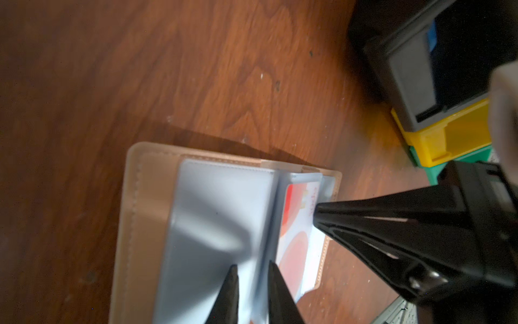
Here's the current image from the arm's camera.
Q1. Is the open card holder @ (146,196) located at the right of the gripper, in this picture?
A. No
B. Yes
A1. A.

